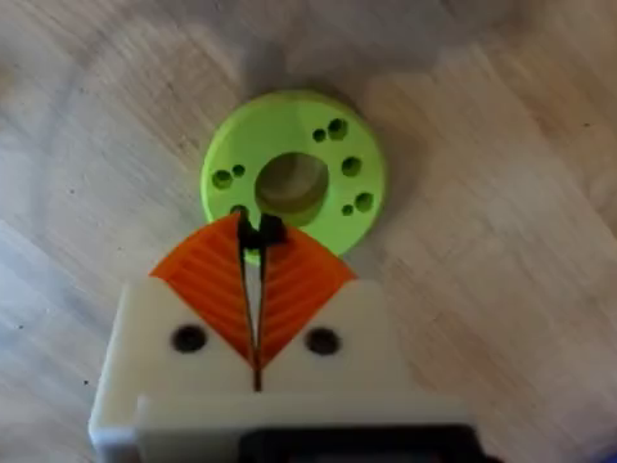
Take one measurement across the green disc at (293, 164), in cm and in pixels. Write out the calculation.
True size ≈ 8.8 cm
Endpoints: (211, 143), (384, 189)
Size in the image = √((384 - 211)² + (189 - 143)²) = 179 px
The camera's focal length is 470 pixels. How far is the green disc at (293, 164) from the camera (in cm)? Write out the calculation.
Depth = focal length · true size / size in the image = 470 · 8.8 / 179 = 23.1 cm
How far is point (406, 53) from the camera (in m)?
0.226
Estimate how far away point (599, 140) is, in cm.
24.7
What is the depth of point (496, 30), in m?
0.223
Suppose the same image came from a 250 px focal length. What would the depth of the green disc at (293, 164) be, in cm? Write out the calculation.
Depth = focal length · true size / size in the image = 250 · 8.8 / 179 = 12.3 cm
